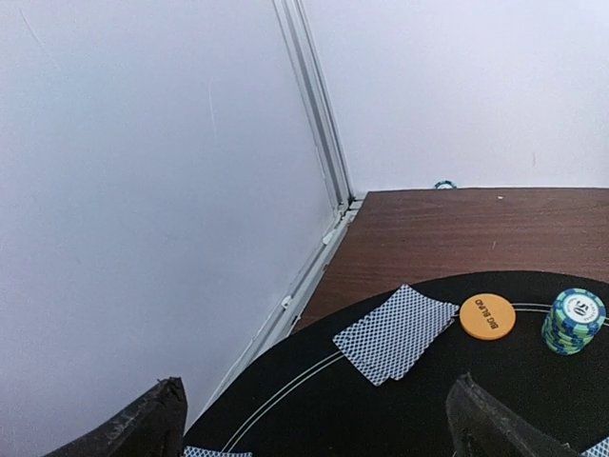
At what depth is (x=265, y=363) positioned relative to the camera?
0.260 m

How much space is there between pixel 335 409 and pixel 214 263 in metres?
0.174

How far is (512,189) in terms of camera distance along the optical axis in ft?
1.278

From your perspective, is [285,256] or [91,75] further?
[285,256]

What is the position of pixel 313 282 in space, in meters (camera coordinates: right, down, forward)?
(0.000, 0.049, 0.347)

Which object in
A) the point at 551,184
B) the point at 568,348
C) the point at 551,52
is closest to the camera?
the point at 568,348

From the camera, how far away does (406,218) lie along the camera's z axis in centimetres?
40.1

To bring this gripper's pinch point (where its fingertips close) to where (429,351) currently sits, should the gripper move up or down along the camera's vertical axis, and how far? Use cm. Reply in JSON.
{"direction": "down", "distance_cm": 3.6}

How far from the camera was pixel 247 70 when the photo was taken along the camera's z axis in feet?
1.097

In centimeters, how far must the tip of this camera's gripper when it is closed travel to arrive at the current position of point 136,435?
5.6

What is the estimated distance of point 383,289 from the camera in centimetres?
30.3

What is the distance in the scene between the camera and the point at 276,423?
0.676ft

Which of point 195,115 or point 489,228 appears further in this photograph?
point 489,228

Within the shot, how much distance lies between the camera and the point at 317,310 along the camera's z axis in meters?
0.304

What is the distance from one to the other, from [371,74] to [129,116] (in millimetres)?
341

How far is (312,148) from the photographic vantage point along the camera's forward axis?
0.480 meters

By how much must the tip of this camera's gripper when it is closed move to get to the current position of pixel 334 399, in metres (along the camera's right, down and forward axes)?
(0.014, 0.065, 0.119)

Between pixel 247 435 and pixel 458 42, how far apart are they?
0.491 meters

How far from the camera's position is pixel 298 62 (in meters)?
0.429

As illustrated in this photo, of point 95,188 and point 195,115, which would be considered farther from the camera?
point 195,115

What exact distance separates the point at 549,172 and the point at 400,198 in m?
0.236

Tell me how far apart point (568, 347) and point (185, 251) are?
318 mm

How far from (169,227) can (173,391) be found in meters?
0.190

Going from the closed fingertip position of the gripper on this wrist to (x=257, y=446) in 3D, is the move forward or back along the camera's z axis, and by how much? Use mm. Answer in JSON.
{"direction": "forward", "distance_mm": 99}

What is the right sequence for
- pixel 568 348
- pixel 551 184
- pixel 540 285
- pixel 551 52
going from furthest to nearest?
pixel 551 184
pixel 551 52
pixel 540 285
pixel 568 348

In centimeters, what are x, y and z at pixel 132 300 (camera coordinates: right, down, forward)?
(-13.9, 4.8, 21.7)

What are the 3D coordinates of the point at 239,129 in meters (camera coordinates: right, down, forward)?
(-0.081, -0.117, 0.329)
